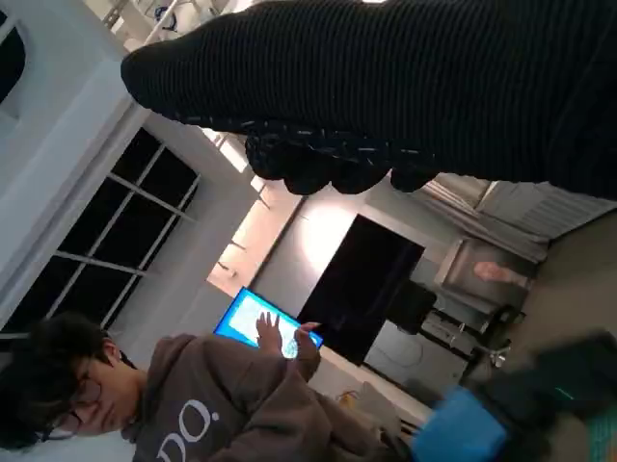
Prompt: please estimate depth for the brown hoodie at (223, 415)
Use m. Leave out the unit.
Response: 0.644

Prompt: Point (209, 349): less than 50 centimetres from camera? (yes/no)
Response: no

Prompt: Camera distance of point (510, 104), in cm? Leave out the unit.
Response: 6.1

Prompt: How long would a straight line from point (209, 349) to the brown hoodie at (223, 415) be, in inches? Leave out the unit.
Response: 4.9

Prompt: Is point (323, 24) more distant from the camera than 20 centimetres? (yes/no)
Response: no

